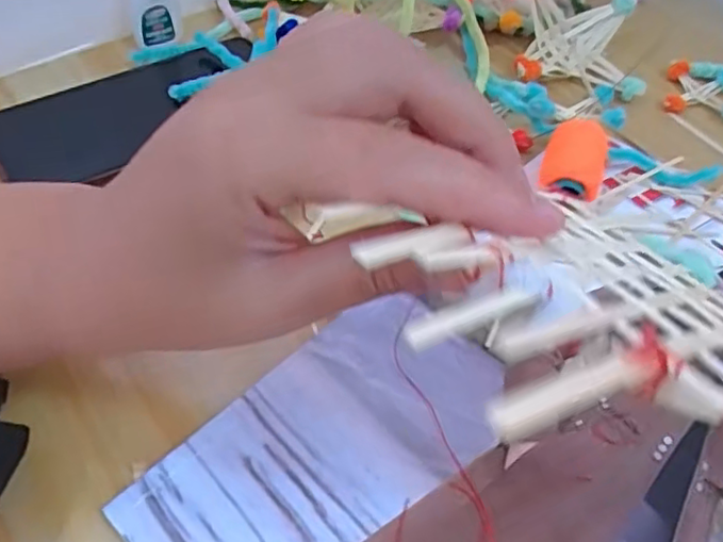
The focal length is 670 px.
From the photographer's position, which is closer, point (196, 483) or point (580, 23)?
point (196, 483)

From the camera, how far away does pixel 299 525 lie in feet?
0.82

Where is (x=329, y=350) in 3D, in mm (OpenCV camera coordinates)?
(-14, 35, 292)

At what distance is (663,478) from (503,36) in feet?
1.03

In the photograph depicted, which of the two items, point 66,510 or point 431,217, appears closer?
point 431,217

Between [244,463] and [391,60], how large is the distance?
168 mm

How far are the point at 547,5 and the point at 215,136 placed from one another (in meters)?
0.35

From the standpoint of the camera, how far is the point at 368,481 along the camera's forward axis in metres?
0.26

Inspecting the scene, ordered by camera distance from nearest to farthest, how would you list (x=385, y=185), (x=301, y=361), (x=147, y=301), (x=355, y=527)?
(x=385, y=185) < (x=147, y=301) < (x=355, y=527) < (x=301, y=361)

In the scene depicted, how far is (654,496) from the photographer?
26.4 centimetres

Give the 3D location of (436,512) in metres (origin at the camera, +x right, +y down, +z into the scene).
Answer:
(0.028, 0.092, 0.257)

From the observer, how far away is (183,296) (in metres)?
0.18

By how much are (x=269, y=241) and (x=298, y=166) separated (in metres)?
0.02

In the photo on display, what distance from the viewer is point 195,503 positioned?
25.1 centimetres

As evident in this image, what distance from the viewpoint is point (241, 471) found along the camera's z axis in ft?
0.85

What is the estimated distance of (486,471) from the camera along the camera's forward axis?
268mm

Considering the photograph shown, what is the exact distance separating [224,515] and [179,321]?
3.86 inches

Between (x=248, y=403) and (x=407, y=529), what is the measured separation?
0.261 feet

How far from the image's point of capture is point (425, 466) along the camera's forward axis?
0.879 ft

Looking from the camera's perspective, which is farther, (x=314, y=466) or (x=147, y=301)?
(x=314, y=466)

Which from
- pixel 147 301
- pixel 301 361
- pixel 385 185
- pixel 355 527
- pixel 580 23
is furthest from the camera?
pixel 580 23

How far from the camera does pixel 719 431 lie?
28.1 cm

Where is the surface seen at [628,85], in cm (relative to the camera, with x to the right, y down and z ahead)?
(16.6, -11.5, 41.1)
